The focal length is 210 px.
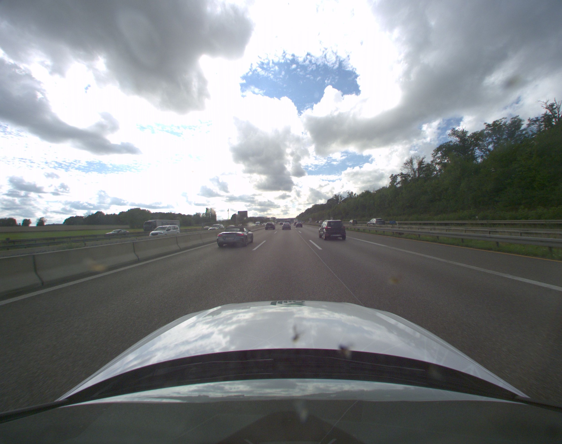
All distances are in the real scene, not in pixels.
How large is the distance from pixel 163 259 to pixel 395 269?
9269 mm

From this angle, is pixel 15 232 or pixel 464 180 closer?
pixel 464 180

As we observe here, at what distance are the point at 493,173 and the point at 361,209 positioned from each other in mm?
51535

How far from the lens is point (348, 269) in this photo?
6452 mm

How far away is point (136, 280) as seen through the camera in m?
5.81

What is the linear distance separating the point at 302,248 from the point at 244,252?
10.4 feet

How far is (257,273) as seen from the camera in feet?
20.5

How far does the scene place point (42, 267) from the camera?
5693 millimetres

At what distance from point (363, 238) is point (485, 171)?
24.9m

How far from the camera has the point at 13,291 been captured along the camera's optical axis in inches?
195

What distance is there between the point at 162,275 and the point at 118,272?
1.98 meters

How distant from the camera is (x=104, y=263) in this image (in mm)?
7514

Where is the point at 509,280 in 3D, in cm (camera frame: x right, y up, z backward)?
(532, -140, -499)

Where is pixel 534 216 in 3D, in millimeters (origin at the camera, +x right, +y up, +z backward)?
(23919, 362, -20188)

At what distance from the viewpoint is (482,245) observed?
10.4 m

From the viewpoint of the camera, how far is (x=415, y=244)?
12781mm

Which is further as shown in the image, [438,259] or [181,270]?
[438,259]

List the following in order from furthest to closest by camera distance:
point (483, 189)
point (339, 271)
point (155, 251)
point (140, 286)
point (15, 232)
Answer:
point (15, 232) → point (483, 189) → point (155, 251) → point (339, 271) → point (140, 286)

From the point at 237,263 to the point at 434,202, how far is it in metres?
42.8

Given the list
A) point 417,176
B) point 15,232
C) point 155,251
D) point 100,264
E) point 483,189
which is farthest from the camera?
point 15,232

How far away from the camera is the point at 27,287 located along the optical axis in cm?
521

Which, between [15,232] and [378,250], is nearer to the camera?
[378,250]

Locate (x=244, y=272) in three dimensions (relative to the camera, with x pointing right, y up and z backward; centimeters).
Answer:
(-125, -157, -645)
